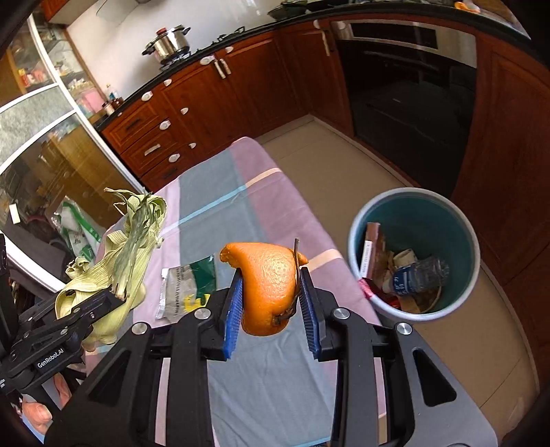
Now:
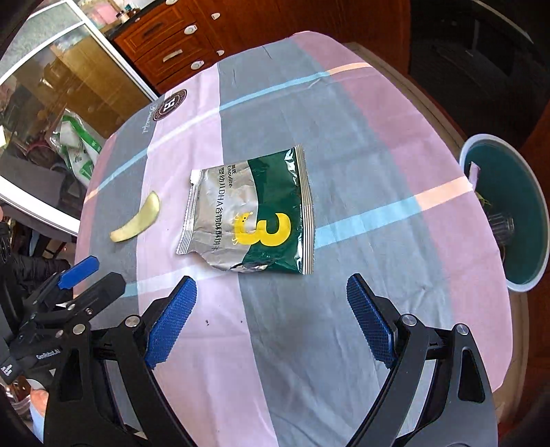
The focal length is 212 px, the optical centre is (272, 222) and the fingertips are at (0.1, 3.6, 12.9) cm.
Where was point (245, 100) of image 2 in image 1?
[194, 216]
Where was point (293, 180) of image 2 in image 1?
[212, 274]
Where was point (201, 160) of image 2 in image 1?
[168, 261]
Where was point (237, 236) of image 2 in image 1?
[186, 308]
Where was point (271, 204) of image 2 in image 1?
[202, 289]
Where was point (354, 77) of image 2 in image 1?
[261, 187]
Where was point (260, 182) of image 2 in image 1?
[197, 277]
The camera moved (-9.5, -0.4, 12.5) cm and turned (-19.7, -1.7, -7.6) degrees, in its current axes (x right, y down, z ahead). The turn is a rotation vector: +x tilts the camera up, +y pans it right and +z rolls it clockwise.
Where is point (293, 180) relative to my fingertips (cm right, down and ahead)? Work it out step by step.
Same point in image 1: (212, 274)
Lens distortion: small
With the camera's turn undone = (212, 274) rotated by (19.7, 1.7, 7.6) degrees = (218, 192)
Parallax in x = 218 − 293 = -75 px
Pixels from centre = 218 − 272 = -54 px
Depth = (focal length × move right − pixels from centre × move ahead) ÷ parallax = (212 × (-9.5) − (-54) × 12.5) ÷ (-75) = (-2014 − (-675)) ÷ (-75) = -1339 ÷ (-75) = 17.9 cm
Right of the camera = (x − centre x) × depth ÷ focal length = (293 − 272) × 17.9 ÷ 212 = 1.8 cm
Down from the camera = (y − centre y) × depth ÷ focal length = (180 − 222) × 17.9 ÷ 212 = -3.5 cm
Offset = (right, down, depth) − fingertips = (1.8, -3.5, 17.9) − (0.1, 3.6, 12.9) = (1.7, -7.1, 5.0) cm
Between the fingers? no
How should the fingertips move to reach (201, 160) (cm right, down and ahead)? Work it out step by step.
Same point in image 1: (168, 261)
Lens distortion: too large to triangulate
Depth by eye ≈ 22.3 cm
Right of the camera ≈ -7.9 cm
Down from the camera ≈ -7.1 cm
Offset = (right, down, depth) − fingertips = (-7.9, -7.1, 22.3) − (0.1, 3.6, 12.9) = (-8.0, -10.7, 9.4) cm
Between the fingers? no
